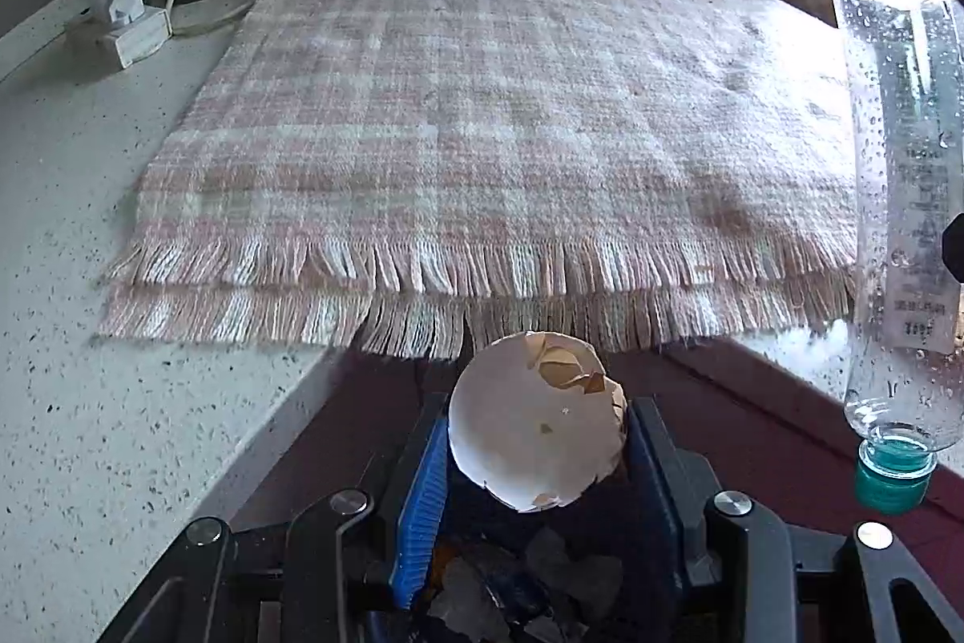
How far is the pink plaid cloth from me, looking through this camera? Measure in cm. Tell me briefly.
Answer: About 25.9 centimeters.
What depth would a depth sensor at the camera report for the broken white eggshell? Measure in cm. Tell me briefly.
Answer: Estimated at 11.2 centimeters.
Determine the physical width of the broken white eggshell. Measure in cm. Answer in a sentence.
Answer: It measures about 4.1 centimeters.
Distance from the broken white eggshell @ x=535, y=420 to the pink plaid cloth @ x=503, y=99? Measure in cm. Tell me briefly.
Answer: Just about 20.2 centimeters.
